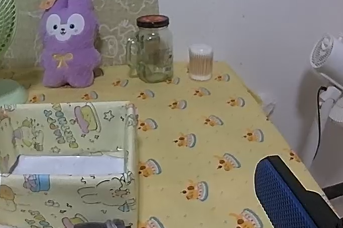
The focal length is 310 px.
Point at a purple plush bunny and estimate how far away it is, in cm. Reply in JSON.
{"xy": [71, 39], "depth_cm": 67.3}
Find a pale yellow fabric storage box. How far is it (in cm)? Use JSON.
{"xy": [57, 189], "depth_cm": 28.9}
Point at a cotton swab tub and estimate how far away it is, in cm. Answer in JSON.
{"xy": [202, 62], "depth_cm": 68.0}
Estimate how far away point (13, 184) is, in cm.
28.5
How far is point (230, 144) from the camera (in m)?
0.466
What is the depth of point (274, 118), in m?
0.891
